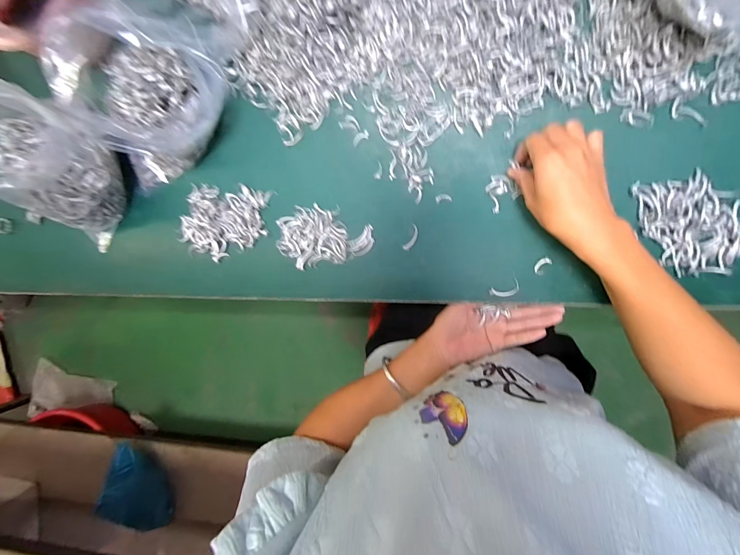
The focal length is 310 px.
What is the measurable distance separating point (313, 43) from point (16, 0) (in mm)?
281

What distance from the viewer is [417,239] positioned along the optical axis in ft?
1.202

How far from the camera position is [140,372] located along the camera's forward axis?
1285 mm

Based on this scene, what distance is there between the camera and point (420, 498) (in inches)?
7.95

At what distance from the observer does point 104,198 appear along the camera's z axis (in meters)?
0.372

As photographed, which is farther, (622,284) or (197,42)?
(197,42)

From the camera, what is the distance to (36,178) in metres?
0.334

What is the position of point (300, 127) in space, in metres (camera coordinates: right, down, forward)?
(-0.085, -0.184, 0.383)

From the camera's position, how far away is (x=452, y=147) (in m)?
0.359

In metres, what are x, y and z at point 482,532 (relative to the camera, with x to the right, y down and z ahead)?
(0.065, 0.148, 0.182)

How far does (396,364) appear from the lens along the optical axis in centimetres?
39.2

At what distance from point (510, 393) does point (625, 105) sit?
0.327 m

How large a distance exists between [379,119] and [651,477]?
39.4cm

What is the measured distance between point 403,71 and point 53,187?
41.3cm

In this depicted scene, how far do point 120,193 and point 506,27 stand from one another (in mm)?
493

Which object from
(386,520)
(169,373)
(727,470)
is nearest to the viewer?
(386,520)

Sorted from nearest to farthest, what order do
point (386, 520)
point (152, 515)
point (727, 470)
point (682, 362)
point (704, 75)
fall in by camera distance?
point (386, 520) → point (727, 470) → point (682, 362) → point (704, 75) → point (152, 515)

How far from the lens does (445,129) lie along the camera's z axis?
35.8 cm

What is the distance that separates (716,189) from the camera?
320mm

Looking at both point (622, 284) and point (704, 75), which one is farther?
point (704, 75)

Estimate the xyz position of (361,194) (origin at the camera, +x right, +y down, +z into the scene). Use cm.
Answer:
(-1.0, -9.9, 37.5)

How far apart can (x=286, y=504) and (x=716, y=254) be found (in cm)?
47.0

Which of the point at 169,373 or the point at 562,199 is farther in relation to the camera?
the point at 169,373
